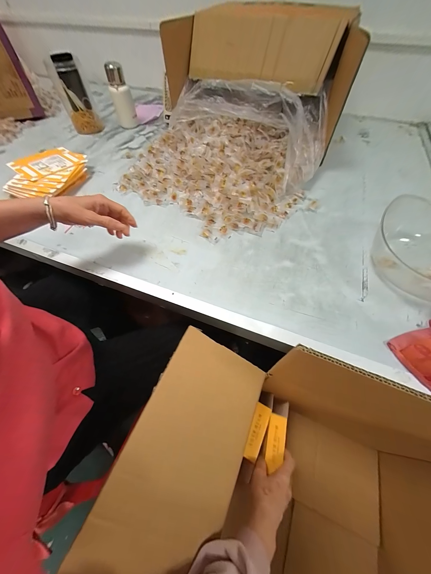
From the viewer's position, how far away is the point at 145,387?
0.437 metres

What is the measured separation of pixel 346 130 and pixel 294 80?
14.98 inches

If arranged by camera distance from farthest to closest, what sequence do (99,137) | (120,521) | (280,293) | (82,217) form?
(99,137), (280,293), (82,217), (120,521)

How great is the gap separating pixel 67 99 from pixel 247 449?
1244 mm

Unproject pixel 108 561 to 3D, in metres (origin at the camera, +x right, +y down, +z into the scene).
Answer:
(-0.111, 0.283, 0.208)

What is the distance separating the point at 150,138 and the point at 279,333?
2.817 feet

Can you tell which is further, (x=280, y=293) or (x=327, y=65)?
(x=327, y=65)

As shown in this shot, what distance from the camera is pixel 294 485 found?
19.81 inches

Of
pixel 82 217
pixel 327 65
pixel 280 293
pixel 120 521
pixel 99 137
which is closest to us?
pixel 120 521

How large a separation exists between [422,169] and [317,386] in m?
0.821

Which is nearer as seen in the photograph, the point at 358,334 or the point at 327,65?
the point at 358,334

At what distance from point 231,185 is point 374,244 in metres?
0.382

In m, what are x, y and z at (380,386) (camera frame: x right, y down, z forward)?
(0.236, 0.143, 0.289)

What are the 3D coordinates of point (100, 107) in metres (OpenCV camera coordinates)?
(-0.548, -0.855, 0.959)

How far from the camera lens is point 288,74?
1.893 ft

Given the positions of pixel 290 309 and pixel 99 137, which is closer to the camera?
pixel 290 309

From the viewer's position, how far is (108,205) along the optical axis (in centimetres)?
37.9

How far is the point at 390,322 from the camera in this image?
0.384 meters

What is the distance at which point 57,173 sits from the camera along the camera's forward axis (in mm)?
577

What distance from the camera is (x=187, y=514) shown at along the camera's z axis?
250 millimetres

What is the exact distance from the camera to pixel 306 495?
0.487 m

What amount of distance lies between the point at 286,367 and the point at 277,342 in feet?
0.143

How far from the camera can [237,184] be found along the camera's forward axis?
0.555 meters
